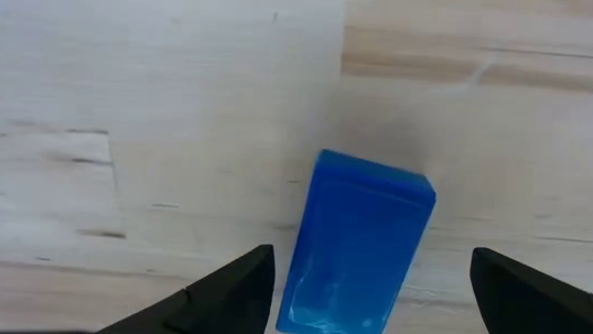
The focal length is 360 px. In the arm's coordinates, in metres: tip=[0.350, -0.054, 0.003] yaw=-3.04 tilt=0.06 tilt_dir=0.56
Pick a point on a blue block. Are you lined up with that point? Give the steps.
Blue block: pixel (355, 252)
Going straight down, the gripper lands at: (374, 260)
Offset right in the image: about -0.006 m
Offset up in the image: about 0.003 m
Image right, in the arm's axes = (cos(yaw), sin(yaw)) = (cos(-3.04), sin(-3.04)) = (-0.995, -0.101)
Image up, in the arm's axes = (-sin(yaw), cos(yaw)) = (0.101, -0.995)
Move = offset right * image right + offset up * image up = -0.006 * (-0.995, -0.101) + 0.003 * (0.101, -0.995) = (0.006, -0.002) m
Goal = tip + move = (0.350, -0.054) + (0.006, -0.002) = (0.356, -0.056) m
Distance to move = sqrt(0.006^2 + (-0.002)^2) = 0.006 m
Lined up (within 0.02 m)? 0.006 < 0.02, so yes
